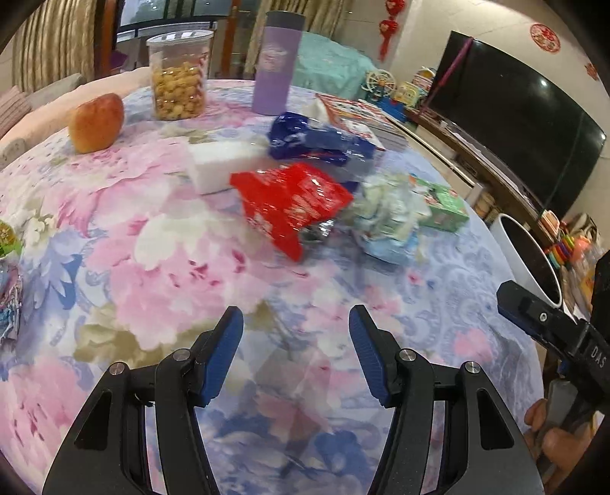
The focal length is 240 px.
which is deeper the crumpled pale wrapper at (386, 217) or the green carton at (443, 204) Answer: the green carton
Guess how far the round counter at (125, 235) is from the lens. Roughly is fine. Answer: 148 millimetres
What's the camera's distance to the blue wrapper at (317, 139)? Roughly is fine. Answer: 172 millimetres
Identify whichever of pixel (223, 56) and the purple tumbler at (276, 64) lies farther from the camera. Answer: pixel (223, 56)
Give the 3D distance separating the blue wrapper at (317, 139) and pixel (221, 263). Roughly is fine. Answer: 119 millimetres
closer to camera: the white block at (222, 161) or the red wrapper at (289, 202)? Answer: the red wrapper
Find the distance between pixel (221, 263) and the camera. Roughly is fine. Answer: 154 millimetres
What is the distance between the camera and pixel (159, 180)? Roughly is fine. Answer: 190 millimetres
